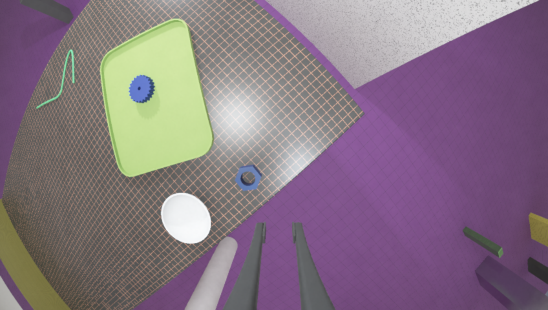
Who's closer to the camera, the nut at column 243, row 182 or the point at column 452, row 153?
nut at column 243, row 182
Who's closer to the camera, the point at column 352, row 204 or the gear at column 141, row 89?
gear at column 141, row 89
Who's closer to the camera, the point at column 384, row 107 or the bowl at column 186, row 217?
bowl at column 186, row 217
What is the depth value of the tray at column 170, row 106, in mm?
381
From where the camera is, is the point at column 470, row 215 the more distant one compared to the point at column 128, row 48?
Yes
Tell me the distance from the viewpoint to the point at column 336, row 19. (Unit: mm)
622
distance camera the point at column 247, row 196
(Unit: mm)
398
